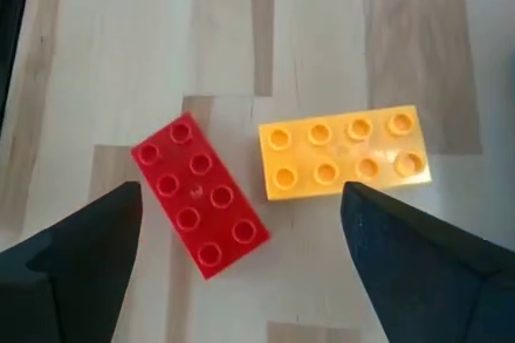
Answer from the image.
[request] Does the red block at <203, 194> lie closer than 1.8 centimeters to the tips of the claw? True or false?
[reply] false
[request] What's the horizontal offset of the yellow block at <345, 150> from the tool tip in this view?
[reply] right 4.2 centimeters
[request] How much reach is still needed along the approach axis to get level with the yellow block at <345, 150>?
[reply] 3.7 centimeters
